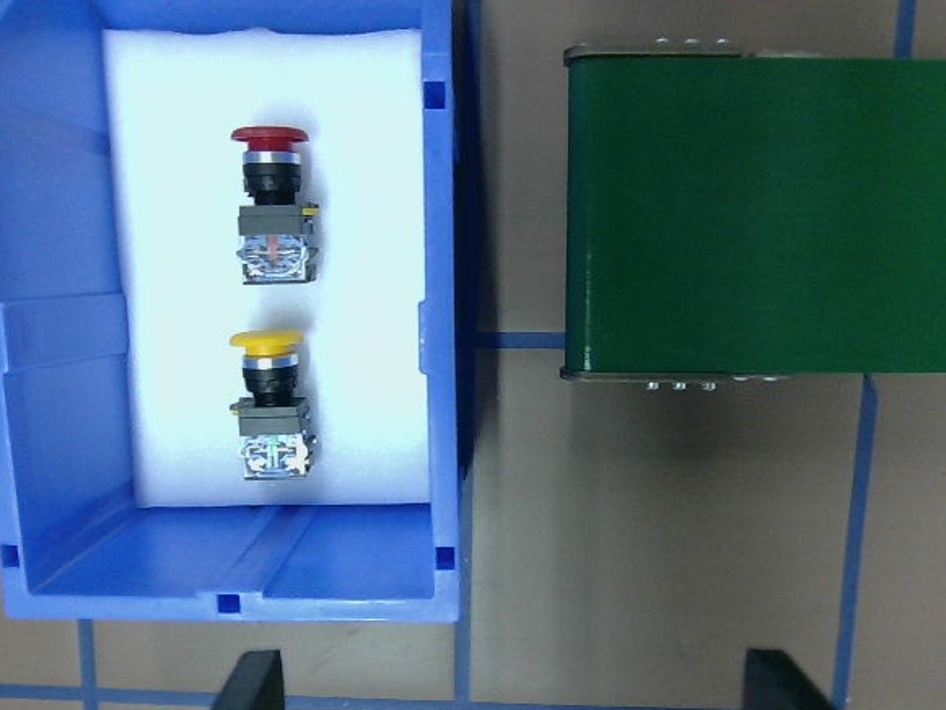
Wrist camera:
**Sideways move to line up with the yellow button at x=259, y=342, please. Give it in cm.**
With respect to the gripper tips, the lateral displacement of the yellow button at x=259, y=342 is 11.7 cm to the left.

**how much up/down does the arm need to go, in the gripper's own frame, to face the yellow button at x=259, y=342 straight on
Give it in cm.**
In the tool frame, the yellow button at x=259, y=342's up/down displacement from the approach line is 5.8 cm up.

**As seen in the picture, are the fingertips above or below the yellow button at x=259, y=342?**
The fingertips appear below the yellow button at x=259, y=342 in the picture.

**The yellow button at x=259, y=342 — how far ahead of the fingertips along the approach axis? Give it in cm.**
The remaining forward travel before the fingers are even with the yellow button at x=259, y=342 is 23.2 cm.

